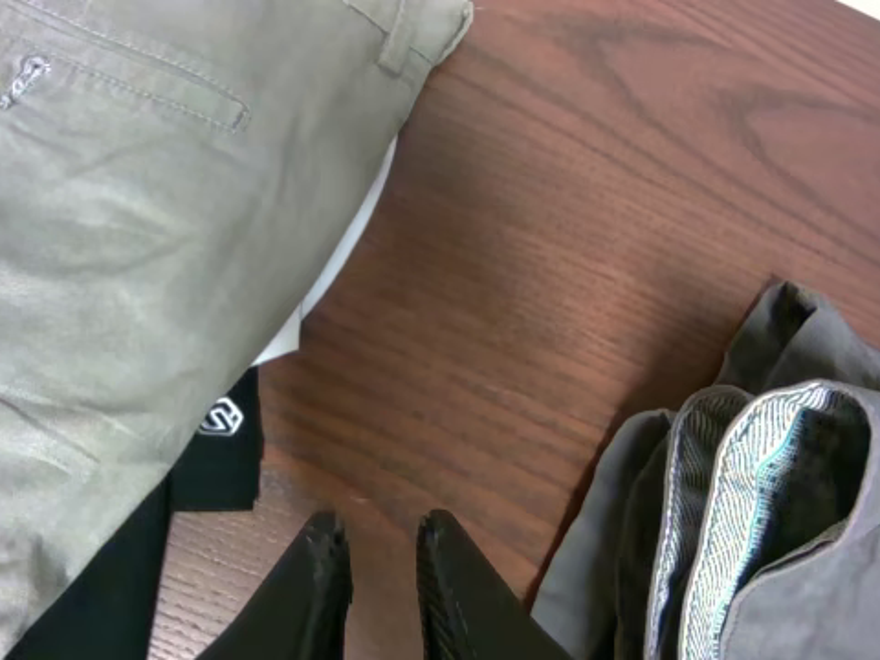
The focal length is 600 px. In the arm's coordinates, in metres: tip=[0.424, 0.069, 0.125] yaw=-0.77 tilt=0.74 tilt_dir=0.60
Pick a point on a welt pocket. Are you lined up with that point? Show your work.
Welt pocket: pixel (136, 72)
Where the gripper would land, going straight down: (315, 513)
Error right in the image ≈ -0.073 m
Error up in the image ≈ 0.150 m
Image right, in the arm's axes = (cos(yaw), sin(yaw)) = (cos(-0.77), sin(-0.77)) = (0.718, -0.696)
Image up, in the arm's axes = (-sin(yaw), cos(yaw)) = (0.696, 0.718)
Move = error right × image right + error up × image up = -0.073 × (0.718, -0.696) + 0.150 × (0.696, 0.718) = (0.052, 0.159) m
New position = tip + move = (0.424, 0.069) + (0.052, 0.159) = (0.476, 0.228) m
Length of the move = √(0.052² + 0.159²) = 0.167 m
Lined up (within 0.02 m)? 0.167 ≥ 0.02, so no
